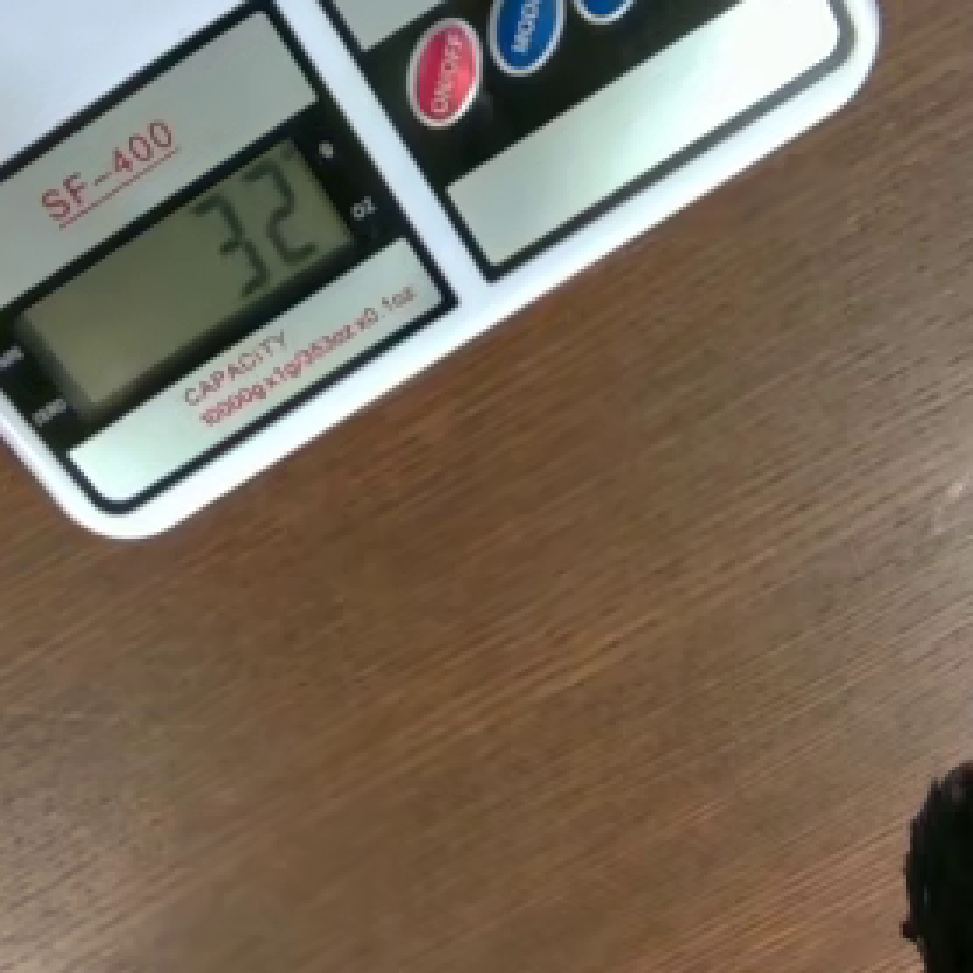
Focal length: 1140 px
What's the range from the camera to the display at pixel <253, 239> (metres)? ~0.177 metres
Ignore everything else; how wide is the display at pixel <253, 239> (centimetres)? ~1.8 centimetres
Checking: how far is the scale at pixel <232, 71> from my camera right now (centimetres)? ~16.8 centimetres
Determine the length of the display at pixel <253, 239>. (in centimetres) ~5.1 centimetres
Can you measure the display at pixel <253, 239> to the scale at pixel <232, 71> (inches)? ~1.0 inches
